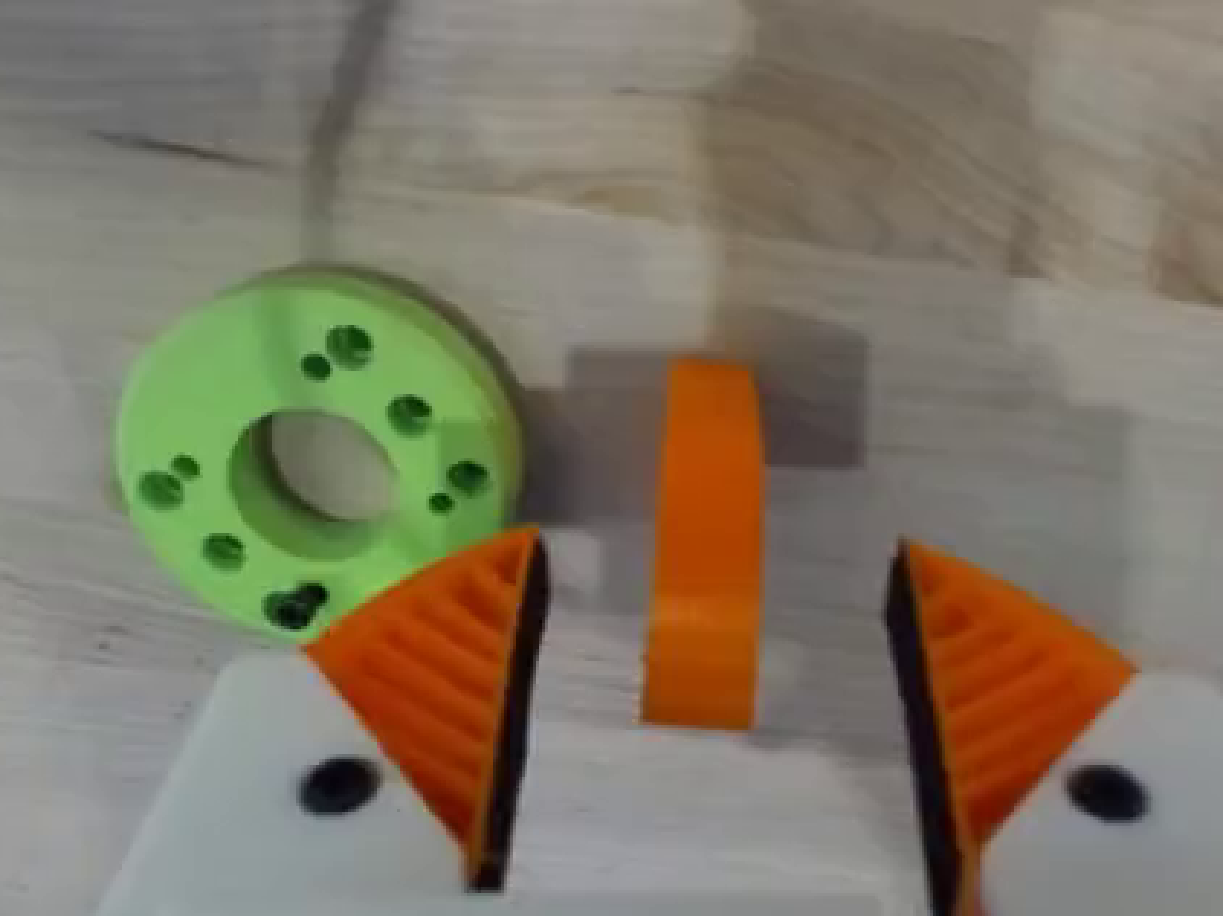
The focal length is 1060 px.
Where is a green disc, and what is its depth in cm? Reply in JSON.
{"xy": [314, 343], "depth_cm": 22.4}
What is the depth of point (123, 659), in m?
0.282
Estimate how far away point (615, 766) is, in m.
0.296
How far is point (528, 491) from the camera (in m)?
0.260
